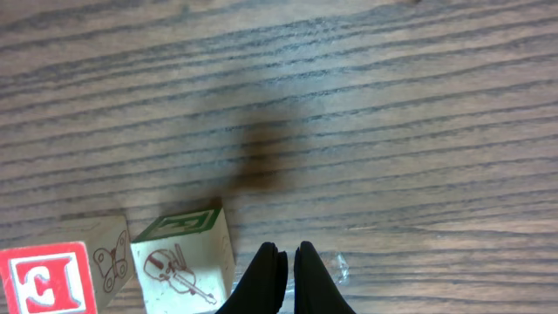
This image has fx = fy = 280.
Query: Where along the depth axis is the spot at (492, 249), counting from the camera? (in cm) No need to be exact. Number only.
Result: 14
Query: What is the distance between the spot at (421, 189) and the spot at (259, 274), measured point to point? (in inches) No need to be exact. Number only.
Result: 4
